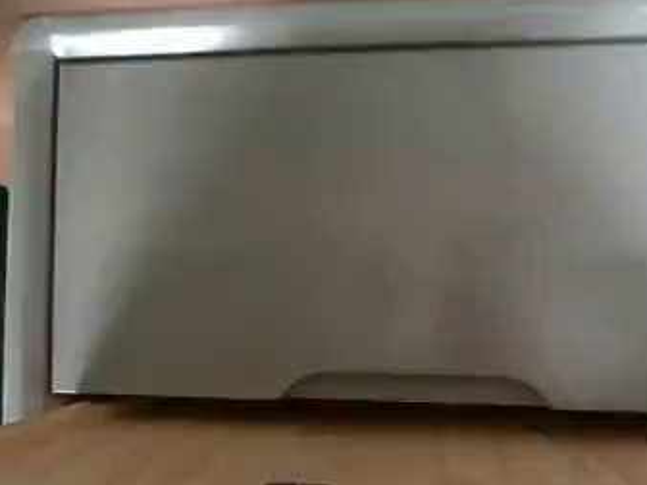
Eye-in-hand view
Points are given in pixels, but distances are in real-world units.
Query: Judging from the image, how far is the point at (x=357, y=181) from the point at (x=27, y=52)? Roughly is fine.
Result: 16cm.
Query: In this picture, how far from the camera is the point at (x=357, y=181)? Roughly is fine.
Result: 31cm.
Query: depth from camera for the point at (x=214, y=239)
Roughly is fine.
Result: 32cm.
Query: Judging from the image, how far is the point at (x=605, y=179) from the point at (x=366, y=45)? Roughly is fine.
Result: 11cm.
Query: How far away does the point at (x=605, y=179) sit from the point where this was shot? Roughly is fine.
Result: 29cm.
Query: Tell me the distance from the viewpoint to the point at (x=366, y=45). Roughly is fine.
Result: 31cm.
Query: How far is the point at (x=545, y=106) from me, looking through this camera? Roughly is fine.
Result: 30cm.
